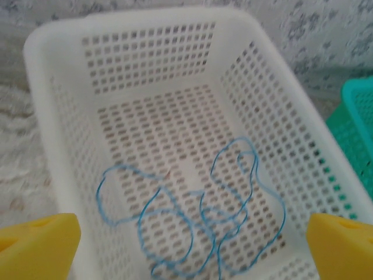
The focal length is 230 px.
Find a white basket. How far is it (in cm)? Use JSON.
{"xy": [141, 17], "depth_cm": 24.6}
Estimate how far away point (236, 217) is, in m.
0.29
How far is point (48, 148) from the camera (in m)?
0.17
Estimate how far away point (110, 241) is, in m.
0.20
